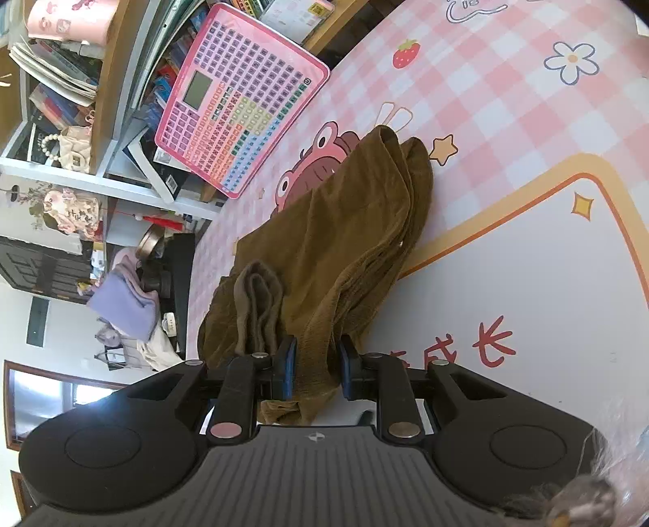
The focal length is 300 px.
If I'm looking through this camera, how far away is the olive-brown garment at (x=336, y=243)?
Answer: Depth: 25.9 cm.
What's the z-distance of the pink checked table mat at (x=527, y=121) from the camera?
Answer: Roughly 13.8 cm.
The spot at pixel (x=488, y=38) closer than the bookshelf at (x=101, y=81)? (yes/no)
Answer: yes
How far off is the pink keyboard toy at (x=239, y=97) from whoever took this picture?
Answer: I'd say 40.8 cm.
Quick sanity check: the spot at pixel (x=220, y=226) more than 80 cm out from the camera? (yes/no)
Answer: no
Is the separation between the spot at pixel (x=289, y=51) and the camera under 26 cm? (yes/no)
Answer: no
